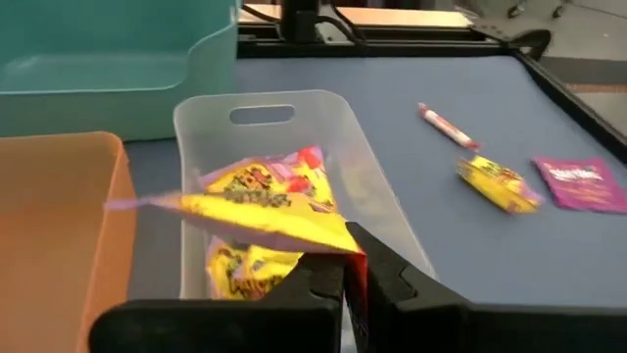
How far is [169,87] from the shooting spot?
263 millimetres

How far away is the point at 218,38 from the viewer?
0.818 feet

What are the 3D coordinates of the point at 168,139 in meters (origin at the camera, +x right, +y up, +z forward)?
(-0.152, 0.040, 0.326)

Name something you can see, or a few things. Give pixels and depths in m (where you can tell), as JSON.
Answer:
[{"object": "clear bin", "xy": [362, 186]}, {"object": "yellow square packet", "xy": [257, 215], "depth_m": 0.092}]

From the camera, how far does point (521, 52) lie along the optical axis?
536mm

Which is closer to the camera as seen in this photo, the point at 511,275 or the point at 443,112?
the point at 511,275

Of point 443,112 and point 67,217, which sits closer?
point 67,217

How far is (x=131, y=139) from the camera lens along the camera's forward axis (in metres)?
0.310

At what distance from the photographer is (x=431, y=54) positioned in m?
0.504

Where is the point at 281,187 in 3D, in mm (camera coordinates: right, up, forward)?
(-28, -8, 267)

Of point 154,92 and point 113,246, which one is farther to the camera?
point 154,92

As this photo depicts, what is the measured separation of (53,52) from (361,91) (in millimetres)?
379

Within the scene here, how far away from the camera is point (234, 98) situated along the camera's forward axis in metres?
0.258

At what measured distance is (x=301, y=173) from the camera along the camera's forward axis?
0.293 meters

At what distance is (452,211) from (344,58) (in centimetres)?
28.0

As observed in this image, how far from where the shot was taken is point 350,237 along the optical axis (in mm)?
90

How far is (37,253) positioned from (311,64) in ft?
1.205

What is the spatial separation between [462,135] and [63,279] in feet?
1.320
